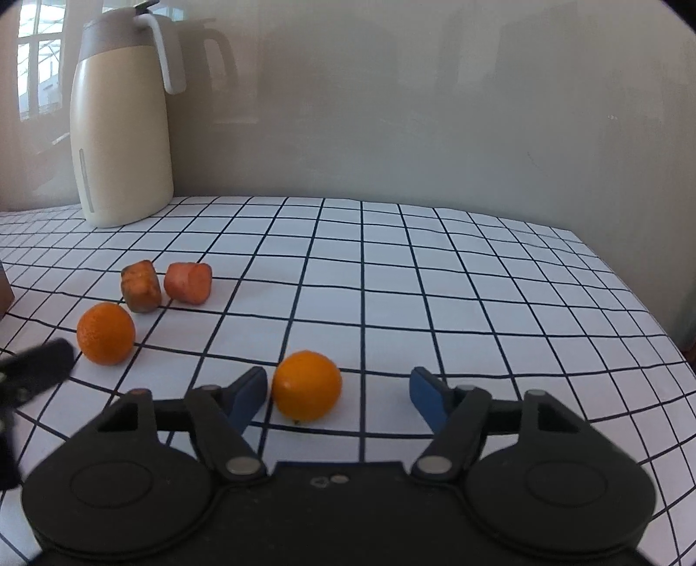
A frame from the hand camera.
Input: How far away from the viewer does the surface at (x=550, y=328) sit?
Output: Maybe 0.22 m.
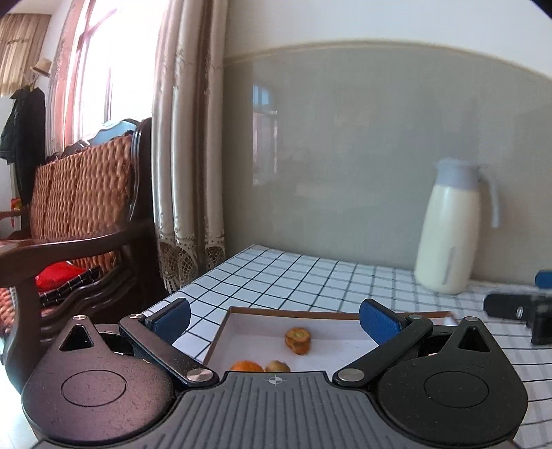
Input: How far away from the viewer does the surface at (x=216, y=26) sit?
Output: Maybe 0.53 m.
